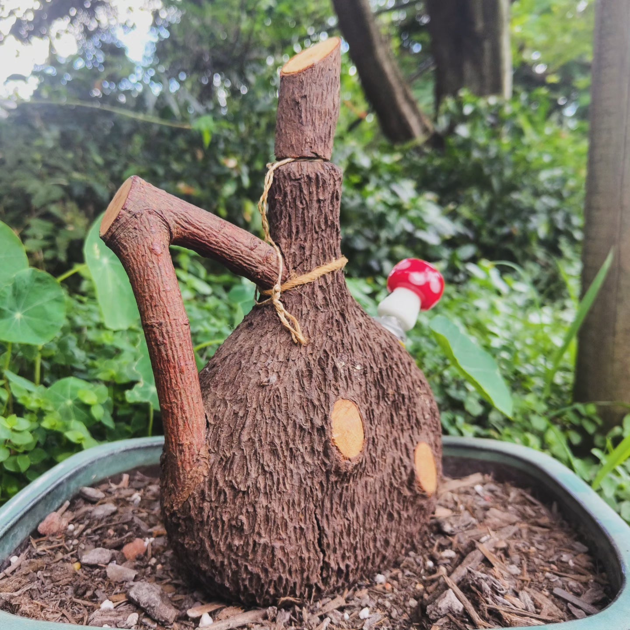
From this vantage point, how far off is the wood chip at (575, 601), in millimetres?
It's about 288 mm away.
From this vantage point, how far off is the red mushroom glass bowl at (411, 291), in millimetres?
It's about 342 mm away.
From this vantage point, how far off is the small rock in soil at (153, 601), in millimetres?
It's about 276 mm away.
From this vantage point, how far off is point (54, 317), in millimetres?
It's about 367 mm away.
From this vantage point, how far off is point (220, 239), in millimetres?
It's about 279 mm away.
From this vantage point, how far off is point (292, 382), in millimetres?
It's about 283 mm away.
